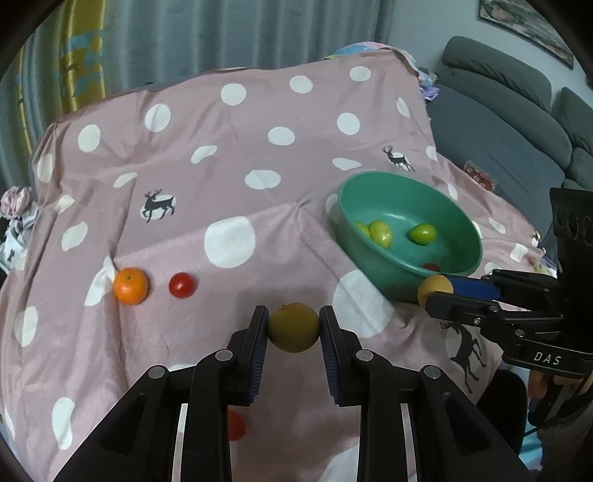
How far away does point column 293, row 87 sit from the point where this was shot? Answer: 52.3 cm.
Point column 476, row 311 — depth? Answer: 10.6 cm.
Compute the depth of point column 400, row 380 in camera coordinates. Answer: 6.6 cm.
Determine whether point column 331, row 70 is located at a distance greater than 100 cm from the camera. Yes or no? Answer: No.
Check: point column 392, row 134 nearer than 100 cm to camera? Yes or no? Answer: Yes.
